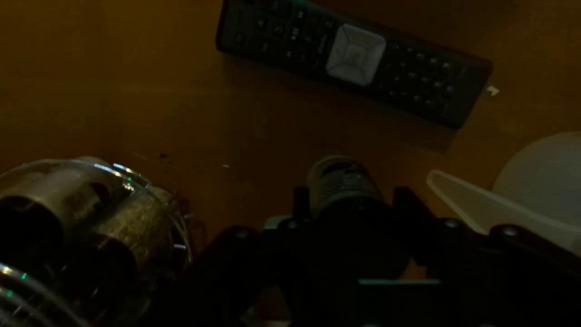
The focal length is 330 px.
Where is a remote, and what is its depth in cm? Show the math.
Position in the image: (424, 78)
Endpoints: (340, 86), (362, 21)
Size in the image = √((362 − 340)² + (86 − 21)²) = 69 px
True size ≈ 4.6 cm
Distance from the camera = focal length × true size ÷ size in the image = 330 × 4.6 ÷ 69 = 22.0 cm
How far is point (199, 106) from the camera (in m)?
0.274
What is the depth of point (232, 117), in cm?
27.6
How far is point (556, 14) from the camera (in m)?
0.239
